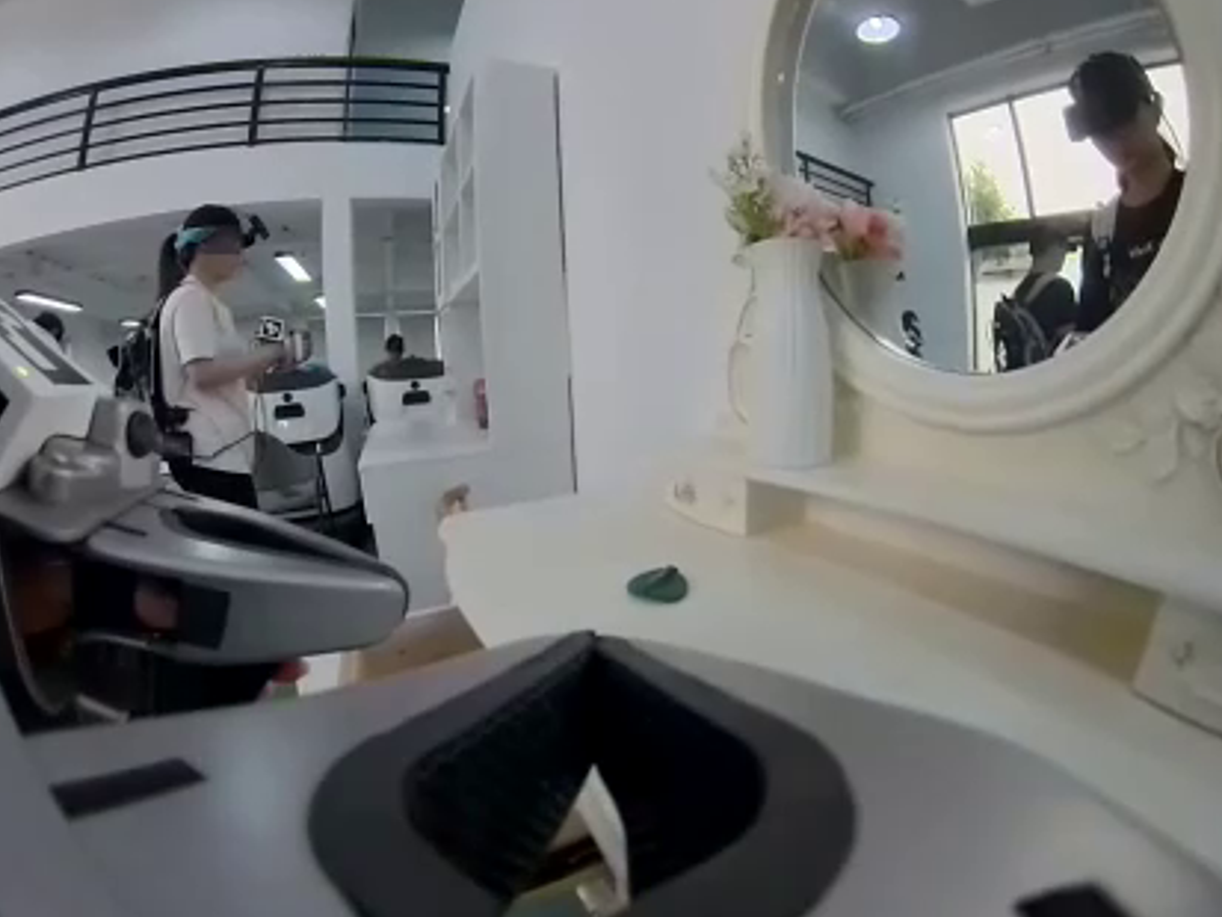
How wide does the hand have to open to take the white vase at (788, 371)? Measure in meters. Leave out the unit. 0.080
How far into the scene is the white vase at (788, 371), counting from the camera? Measure in meters. Leave out the unit. 0.436
